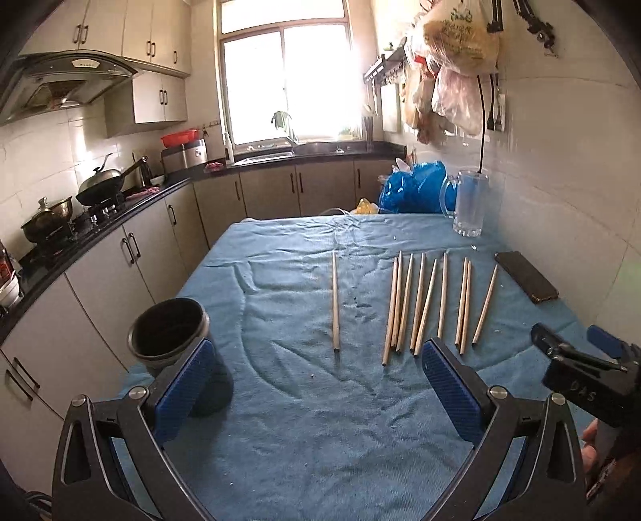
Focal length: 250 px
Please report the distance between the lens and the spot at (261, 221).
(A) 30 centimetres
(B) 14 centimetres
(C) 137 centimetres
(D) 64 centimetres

D

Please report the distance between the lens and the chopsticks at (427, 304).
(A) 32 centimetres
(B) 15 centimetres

A

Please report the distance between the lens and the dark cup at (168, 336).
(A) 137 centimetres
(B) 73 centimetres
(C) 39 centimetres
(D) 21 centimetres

D

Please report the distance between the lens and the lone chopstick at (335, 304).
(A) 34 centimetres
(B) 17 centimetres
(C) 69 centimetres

A

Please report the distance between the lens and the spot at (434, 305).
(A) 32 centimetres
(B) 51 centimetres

A

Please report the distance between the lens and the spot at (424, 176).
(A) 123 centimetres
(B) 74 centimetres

B

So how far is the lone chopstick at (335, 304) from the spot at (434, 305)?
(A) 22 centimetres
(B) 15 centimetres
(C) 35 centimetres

B

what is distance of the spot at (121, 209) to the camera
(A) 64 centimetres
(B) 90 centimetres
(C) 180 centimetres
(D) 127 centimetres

B

